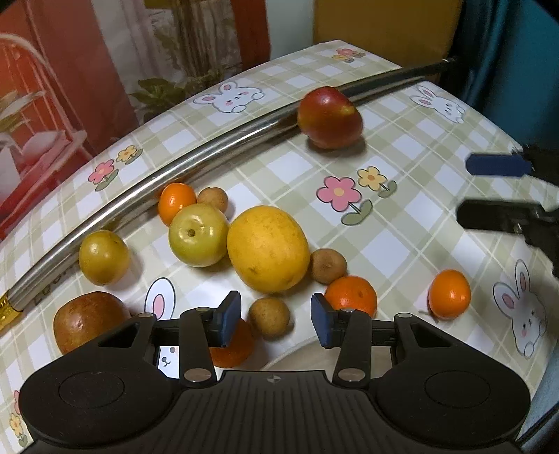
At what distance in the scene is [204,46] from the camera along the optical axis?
1.455ft

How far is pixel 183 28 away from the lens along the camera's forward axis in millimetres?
381

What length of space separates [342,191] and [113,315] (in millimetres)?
216

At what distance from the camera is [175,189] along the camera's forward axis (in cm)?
20.5

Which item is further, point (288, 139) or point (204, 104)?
point (204, 104)

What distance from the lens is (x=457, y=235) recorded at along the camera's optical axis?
207mm

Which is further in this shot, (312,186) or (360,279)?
(312,186)

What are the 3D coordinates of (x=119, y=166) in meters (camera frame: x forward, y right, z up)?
(0.271, -0.188, 0.084)

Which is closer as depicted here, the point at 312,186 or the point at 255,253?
the point at 255,253

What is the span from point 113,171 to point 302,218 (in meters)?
0.234

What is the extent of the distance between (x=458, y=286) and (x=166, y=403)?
193mm

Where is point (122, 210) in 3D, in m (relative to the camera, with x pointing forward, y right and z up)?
(0.208, -0.138, 0.023)

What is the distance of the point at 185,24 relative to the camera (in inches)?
14.76

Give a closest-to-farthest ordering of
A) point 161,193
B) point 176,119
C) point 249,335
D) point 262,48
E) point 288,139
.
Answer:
point 249,335, point 161,193, point 288,139, point 176,119, point 262,48

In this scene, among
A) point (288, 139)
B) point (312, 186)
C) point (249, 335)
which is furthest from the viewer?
point (288, 139)

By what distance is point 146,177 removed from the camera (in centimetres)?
21.8

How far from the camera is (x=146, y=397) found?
47 mm

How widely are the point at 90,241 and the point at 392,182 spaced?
0.279 meters

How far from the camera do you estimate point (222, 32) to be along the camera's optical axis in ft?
1.440

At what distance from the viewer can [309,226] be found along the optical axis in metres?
0.220

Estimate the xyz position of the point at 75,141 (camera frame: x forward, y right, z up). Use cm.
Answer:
(38.3, -39.7, 18.9)

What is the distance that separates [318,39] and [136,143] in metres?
0.453

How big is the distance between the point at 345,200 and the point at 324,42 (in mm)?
430
